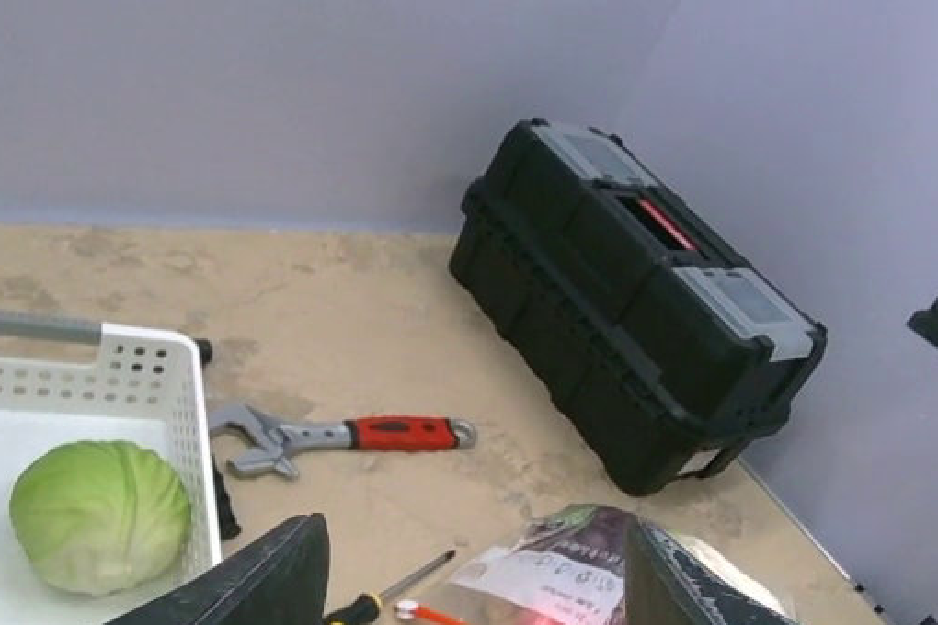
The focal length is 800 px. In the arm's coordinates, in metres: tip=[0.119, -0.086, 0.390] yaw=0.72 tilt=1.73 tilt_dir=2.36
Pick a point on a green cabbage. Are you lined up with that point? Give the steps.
Green cabbage: at (100, 499)
Where the gripper would land if it went straight down: below the picture
Error right in the picture ≈ -0.125 m
Error up in the picture ≈ 0.226 m
Picture right, in the arm's axes = (cos(yaw), sin(yaw)) = (cos(0.72), sin(0.72)) = (0.752, 0.659)
Picture up, in the arm's axes = (-sin(yaw), cos(yaw)) = (-0.659, 0.752)
Move = error right × picture right + error up × picture up = -0.125 × (0.752, 0.659) + 0.226 × (-0.659, 0.752) = (-0.243, 0.088) m
Goal = tip + move = (0.119, -0.086) + (-0.243, 0.088) = (-0.124, 0.002) m
Distance to move = √((-0.243)² + 0.088²) = 0.258 m
Lined up (within 0.02 m)? 0.258 ≥ 0.02, so no
